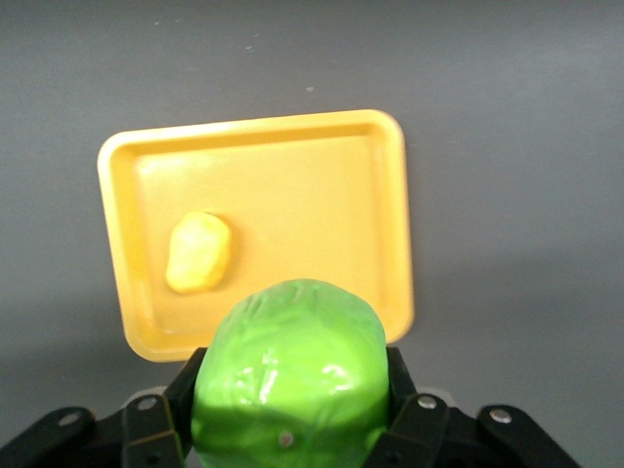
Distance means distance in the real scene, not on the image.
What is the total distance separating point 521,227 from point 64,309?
55.5cm

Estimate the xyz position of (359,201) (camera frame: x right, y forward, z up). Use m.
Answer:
(0.052, 0.436, 0.039)

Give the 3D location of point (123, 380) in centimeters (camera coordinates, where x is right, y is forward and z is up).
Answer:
(-23.7, 46.3, -18.0)

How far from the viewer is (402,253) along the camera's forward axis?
0.419m

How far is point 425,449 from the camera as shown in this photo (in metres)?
0.086

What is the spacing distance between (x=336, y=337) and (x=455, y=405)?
0.434 metres

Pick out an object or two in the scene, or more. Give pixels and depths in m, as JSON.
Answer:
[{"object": "apple", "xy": [288, 375], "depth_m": 0.111}]

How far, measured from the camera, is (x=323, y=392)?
11.1 centimetres

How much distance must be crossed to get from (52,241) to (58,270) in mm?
35

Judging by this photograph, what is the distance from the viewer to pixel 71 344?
1.497 feet

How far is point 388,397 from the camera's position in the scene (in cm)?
12.4

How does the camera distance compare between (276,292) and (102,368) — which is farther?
(102,368)

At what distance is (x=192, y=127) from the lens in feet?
1.302

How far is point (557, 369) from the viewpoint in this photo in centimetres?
46.9

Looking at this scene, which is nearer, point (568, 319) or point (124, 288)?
point (124, 288)

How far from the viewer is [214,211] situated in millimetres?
436

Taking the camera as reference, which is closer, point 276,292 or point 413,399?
point 413,399

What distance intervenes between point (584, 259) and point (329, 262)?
30.8 centimetres
